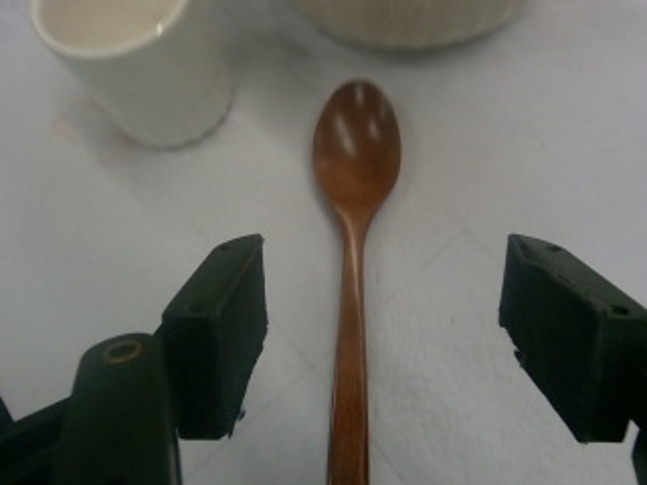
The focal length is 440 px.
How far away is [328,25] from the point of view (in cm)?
21.8

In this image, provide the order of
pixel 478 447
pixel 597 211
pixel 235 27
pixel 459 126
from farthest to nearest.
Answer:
1. pixel 235 27
2. pixel 459 126
3. pixel 597 211
4. pixel 478 447

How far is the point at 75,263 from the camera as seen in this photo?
212 mm

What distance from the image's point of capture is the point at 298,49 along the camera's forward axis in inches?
9.58

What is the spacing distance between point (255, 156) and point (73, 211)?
0.307 feet

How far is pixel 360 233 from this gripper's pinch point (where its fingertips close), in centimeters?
8.6

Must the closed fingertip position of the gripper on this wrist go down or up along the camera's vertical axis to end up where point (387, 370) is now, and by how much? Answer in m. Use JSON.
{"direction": "down", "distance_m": 0.047}

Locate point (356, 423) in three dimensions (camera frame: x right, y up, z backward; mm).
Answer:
(13, -71, -173)

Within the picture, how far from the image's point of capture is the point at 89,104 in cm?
24.4

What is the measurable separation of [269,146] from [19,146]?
135 mm

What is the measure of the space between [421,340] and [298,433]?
0.208 feet

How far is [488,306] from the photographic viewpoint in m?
0.187

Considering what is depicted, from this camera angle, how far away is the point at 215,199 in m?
0.217

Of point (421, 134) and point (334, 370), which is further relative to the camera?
point (421, 134)

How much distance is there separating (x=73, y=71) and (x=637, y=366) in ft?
0.677

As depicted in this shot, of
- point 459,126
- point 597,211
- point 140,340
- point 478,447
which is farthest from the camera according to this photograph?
point 459,126

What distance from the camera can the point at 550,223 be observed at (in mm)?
197

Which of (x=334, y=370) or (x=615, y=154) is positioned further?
(x=615, y=154)

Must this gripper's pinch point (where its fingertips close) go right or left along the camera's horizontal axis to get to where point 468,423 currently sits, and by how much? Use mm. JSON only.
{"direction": "right", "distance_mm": 44}

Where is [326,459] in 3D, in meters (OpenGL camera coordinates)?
(0.001, -0.086, -0.174)

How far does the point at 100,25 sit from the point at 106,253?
0.104m

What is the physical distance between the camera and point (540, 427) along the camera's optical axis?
170 millimetres

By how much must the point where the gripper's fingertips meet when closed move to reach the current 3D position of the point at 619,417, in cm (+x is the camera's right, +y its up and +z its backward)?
(3.4, -2.2, 4.3)

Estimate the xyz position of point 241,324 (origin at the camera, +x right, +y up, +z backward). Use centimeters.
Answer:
(-1.5, -1.5, -8.2)

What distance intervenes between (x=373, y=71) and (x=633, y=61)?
0.449 feet

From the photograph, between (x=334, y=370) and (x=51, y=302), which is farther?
(x=51, y=302)

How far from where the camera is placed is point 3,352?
0.201 m
